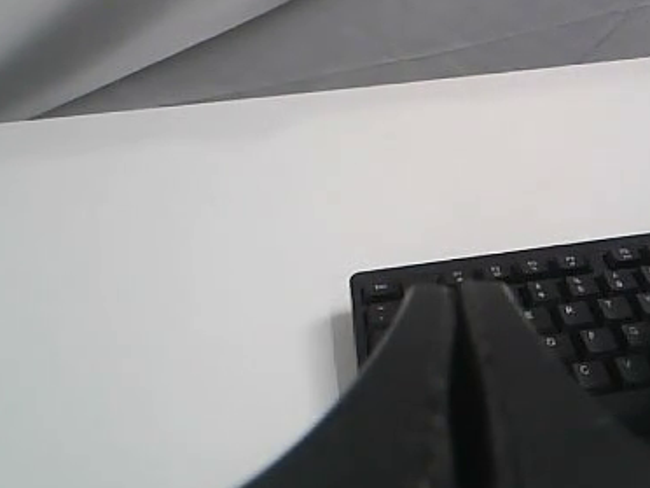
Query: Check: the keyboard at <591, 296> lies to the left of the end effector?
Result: no
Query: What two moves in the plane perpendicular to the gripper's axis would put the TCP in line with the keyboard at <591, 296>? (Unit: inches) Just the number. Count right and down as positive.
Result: 2.5, 5.0
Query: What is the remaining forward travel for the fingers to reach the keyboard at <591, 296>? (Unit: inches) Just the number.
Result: 9.5
